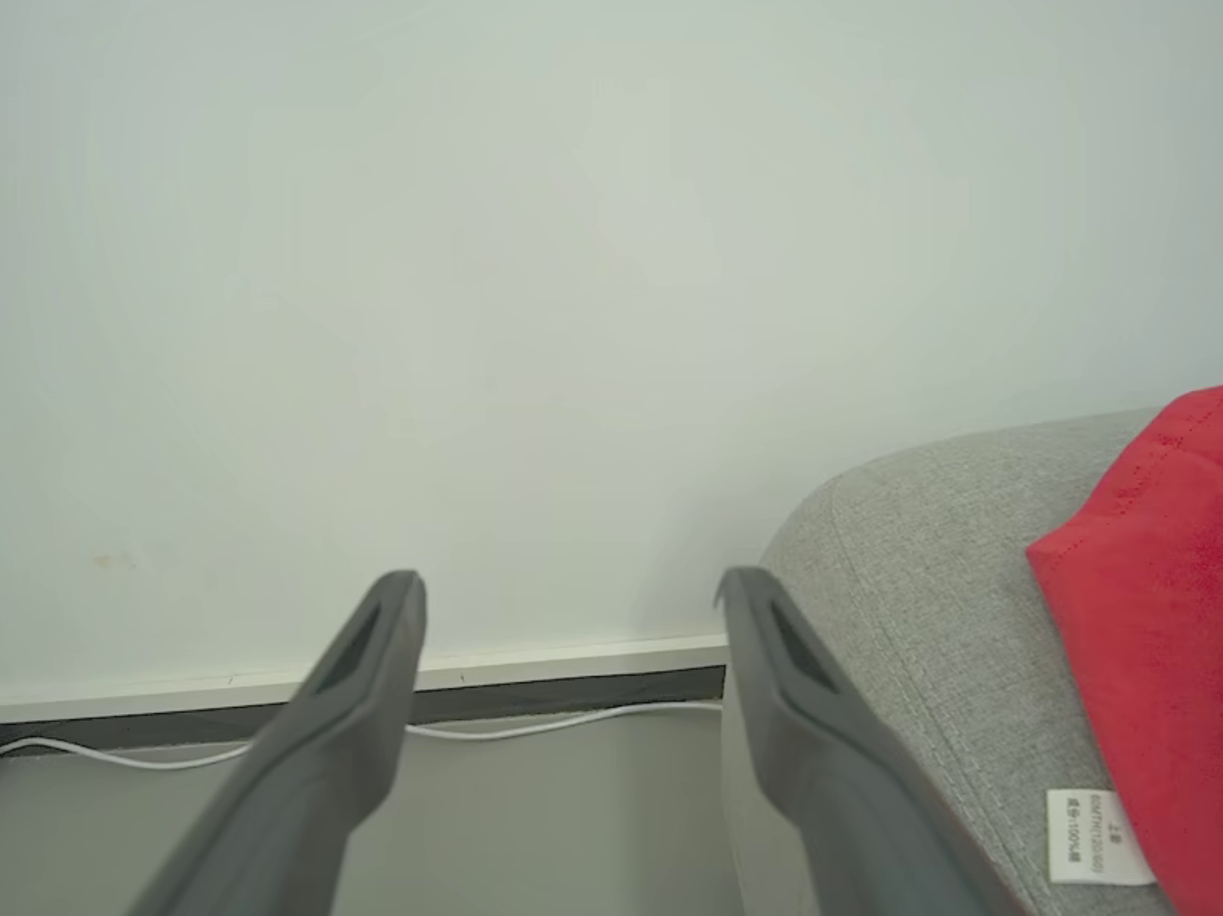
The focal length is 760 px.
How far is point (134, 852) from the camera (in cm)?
56.3
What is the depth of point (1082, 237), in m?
0.42
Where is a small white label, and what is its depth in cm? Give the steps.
Position in the image: (1097, 835)
Edge pixels: (1099, 790), (1099, 884)
Span in pixels = 884 - 790 = 94 px
Real span: about 2.2 cm
Distance from the camera = focal length * real span / span in pixels = 760 * 2.2 / 94 = 17.8 cm
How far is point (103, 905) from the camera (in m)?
0.53
